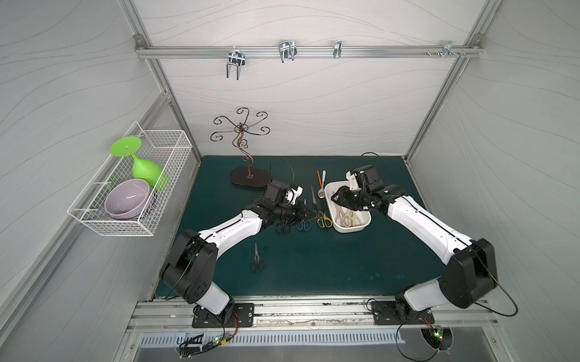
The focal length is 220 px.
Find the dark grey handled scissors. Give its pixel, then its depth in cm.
(258, 263), 86.5 cm
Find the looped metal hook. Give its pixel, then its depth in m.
(287, 49), 0.778 m
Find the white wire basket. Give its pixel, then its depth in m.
(131, 188), 0.623 m
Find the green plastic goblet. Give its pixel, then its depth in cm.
(127, 146), 59.5 cm
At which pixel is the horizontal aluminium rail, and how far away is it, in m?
(142, 51), 0.784 m
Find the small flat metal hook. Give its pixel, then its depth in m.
(337, 49), 0.800 m
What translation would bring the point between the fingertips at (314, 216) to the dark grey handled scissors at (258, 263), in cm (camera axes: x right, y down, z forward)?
-21.6, 19.3, 3.8
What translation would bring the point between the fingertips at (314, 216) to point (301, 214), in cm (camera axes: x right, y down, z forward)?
-5.1, -2.3, -9.1
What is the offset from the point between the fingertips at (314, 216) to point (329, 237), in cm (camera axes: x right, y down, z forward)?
7.4, 11.3, 11.6
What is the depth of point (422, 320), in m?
0.740
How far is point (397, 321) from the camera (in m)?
0.739
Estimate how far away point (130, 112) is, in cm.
76.2
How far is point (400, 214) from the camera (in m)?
0.558
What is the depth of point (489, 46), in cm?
76.1
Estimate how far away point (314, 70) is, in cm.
91.0
